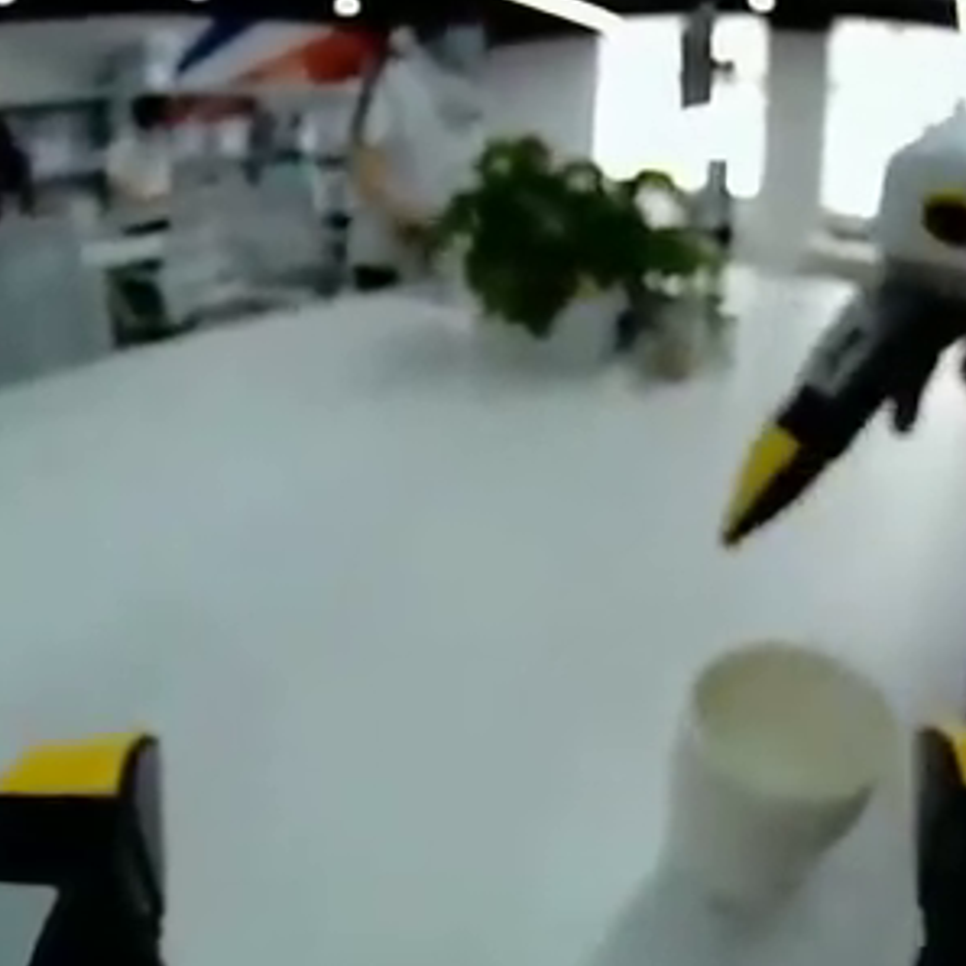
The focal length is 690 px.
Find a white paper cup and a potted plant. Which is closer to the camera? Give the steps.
White paper cup: at (786, 750), depth ≈ 20.0 cm
Potted plant: at (555, 241), depth ≈ 80.7 cm
Compare the depths: 20.0 < 80.7
Closer: white paper cup
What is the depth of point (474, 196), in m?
0.854
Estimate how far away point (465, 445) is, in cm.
67.5
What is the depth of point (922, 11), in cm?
371.9
